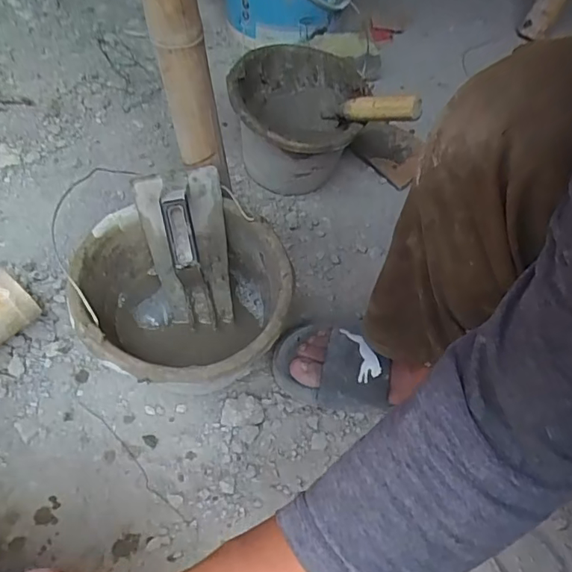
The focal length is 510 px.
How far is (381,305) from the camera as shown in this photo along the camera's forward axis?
20.00 inches

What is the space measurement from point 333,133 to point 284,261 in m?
0.362

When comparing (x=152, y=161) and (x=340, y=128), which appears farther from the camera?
(x=152, y=161)

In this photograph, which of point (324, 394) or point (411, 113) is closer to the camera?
point (324, 394)

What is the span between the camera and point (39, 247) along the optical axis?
77.1 cm

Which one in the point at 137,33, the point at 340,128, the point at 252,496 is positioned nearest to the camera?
the point at 252,496

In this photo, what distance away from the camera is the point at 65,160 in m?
0.870

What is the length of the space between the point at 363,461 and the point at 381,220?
600mm

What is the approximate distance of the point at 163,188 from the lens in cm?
59.1

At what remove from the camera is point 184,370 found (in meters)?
0.489

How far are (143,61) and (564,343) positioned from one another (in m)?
1.024

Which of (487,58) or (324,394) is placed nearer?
(324,394)

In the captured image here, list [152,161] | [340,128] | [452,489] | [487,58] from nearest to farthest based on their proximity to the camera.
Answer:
1. [452,489]
2. [340,128]
3. [152,161]
4. [487,58]

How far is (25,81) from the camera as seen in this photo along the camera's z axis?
95.5 cm

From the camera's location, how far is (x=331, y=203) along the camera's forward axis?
89.2 cm

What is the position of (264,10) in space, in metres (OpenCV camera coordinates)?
(-0.042, -0.545, 1.019)

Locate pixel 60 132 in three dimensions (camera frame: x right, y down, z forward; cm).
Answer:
(-39.1, -26.6, 89.1)

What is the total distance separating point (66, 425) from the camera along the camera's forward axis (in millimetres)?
608

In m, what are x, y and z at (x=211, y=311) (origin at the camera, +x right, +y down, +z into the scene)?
(-0.091, 0.032, 0.632)

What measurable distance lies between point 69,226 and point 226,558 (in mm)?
652

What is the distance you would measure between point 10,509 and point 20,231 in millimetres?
417

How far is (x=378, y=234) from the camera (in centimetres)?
84.6

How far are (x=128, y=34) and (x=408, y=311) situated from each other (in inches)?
36.20
